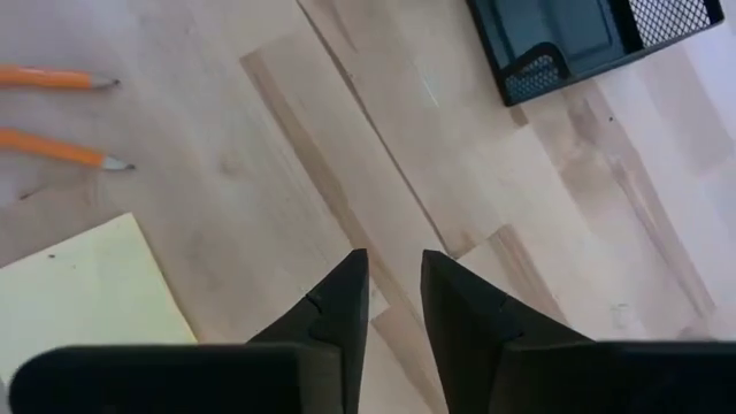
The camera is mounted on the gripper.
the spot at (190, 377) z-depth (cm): 3
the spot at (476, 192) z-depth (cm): 22
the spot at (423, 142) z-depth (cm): 21
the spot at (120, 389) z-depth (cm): 3
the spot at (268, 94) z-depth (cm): 20
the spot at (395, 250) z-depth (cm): 21
